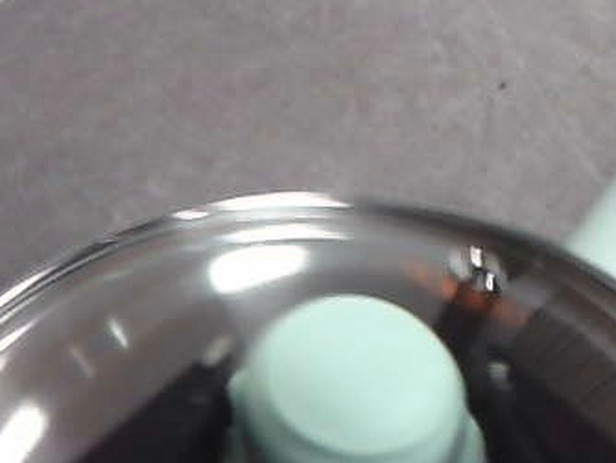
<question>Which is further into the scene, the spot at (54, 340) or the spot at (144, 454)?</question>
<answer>The spot at (54, 340) is the more distant one.</answer>
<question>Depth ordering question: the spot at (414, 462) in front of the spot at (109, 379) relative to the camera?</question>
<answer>Yes.</answer>
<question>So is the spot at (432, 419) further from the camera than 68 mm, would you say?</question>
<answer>Yes.</answer>
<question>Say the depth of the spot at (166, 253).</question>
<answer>192 mm.</answer>
